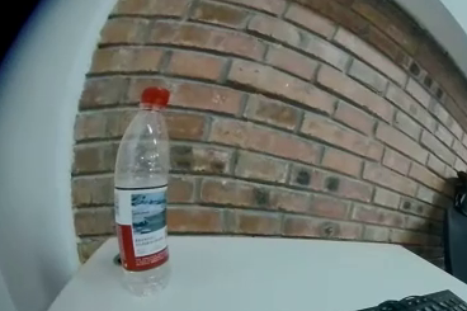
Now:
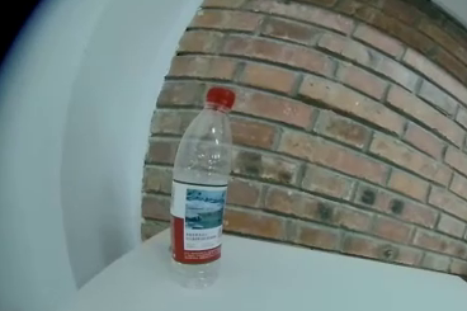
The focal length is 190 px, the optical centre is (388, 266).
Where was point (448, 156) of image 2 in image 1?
[379, 132]
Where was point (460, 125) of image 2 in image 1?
[389, 101]
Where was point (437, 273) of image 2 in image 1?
[379, 244]
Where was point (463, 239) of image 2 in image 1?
[399, 209]
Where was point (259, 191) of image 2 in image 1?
[193, 184]
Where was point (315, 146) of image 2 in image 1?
[246, 132]
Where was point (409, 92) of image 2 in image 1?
[339, 71]
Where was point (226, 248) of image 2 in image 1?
[171, 248]
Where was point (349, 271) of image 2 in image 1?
[294, 252]
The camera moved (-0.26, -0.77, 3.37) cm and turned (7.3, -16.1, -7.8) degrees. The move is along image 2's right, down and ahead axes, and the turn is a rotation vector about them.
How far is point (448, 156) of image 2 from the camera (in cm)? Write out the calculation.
Match in image 1: (379, 132)
Lens distortion: too large to triangulate
Depth ≈ 45.0 cm
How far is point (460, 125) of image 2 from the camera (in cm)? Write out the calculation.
Match in image 1: (389, 101)
Lens distortion: too large to triangulate
Depth ≈ 42.1 cm
